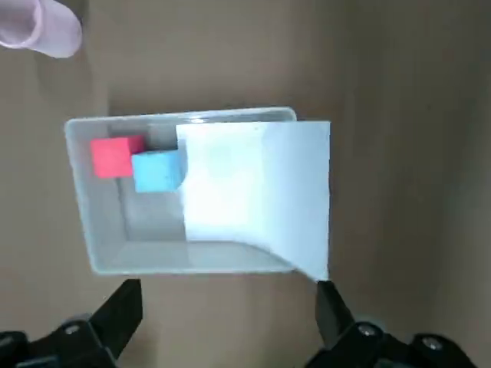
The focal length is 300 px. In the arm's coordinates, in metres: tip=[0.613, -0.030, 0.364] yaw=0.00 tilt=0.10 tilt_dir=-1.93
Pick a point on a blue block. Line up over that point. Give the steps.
Blue block: at (158, 169)
Spot straight below the gripper: (253, 170)
Gap right in the image ≈ -0.143 m
Gap up in the image ≈ 0.011 m
Image right, in the arm's axes = (cos(yaw), sin(yaw)) = (cos(0.00), sin(0.00)) = (1.000, 0.000)
Image up, in the arm's axes = (-sin(yaw), cos(yaw)) = (0.000, 1.000)
Move = gap right × image right + gap up × image up = -0.143 × (1.000, 0.000) + 0.011 × (0.000, 1.000) = (-0.143, 0.011) m
New position = tip + move = (0.613, -0.030) + (-0.143, 0.011) = (0.470, -0.019) m
Distance to move = √((-0.143)² + 0.011²) = 0.143 m
Lined up already (within 0.02 m)? 0.143 ≥ 0.02, so no
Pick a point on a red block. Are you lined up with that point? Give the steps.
Red block: at (116, 155)
Spot straight below the gripper: (253, 170)
Gap right in the image ≈ -0.207 m
Gap up in the image ≈ 0.034 m
Image right, in the arm's axes = (cos(yaw), sin(yaw)) = (cos(0.00), sin(0.00)) = (1.000, 0.000)
Image up, in the arm's axes = (-sin(yaw), cos(yaw)) = (0.000, 1.000)
Move = gap right × image right + gap up × image up = -0.207 × (1.000, 0.000) + 0.034 × (0.000, 1.000) = (-0.207, 0.034) m
New position = tip + move = (0.613, -0.030) + (-0.207, 0.034) = (0.406, 0.004) m
Distance to move = √((-0.207)² + 0.034²) = 0.210 m
Lined up (within 0.02 m)? 0.210 ≥ 0.02, so no
